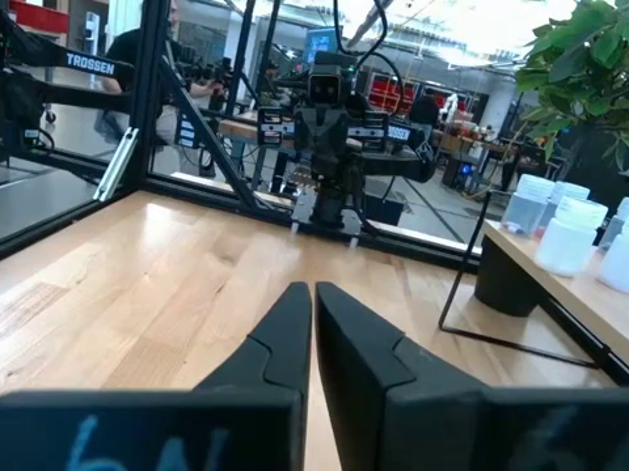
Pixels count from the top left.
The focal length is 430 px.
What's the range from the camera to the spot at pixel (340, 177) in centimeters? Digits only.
73.4
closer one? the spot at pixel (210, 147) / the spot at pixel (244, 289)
spot at pixel (244, 289)
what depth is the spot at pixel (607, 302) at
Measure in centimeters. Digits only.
32.4
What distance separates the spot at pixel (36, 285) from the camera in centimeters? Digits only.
40.2
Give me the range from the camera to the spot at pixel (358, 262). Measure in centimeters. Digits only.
69.8
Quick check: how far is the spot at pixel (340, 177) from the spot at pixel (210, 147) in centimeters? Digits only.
23.8
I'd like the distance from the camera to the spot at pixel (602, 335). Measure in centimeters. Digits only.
28.5
